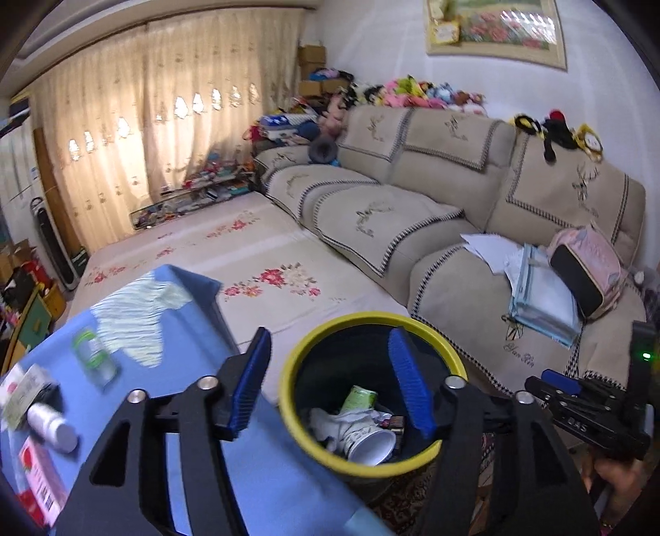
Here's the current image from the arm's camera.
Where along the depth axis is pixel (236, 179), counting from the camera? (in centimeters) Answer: About 224.5 centimeters.
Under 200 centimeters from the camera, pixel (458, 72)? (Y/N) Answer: Y.
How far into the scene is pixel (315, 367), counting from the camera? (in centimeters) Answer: Somewhere near 34.8 centimeters.
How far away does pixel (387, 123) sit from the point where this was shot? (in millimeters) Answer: Looks like 1513 millimeters.
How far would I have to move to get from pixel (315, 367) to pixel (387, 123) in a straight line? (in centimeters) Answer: My estimate is 170.7 centimeters.
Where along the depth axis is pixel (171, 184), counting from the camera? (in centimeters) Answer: Estimated at 219.6 centimeters.
